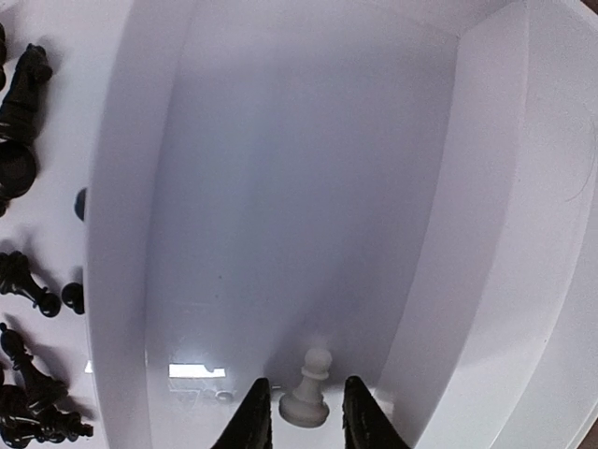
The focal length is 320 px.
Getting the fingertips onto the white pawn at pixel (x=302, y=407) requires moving 0.2 centimetres left, 0.0 centimetres down and 0.6 centimetres back.
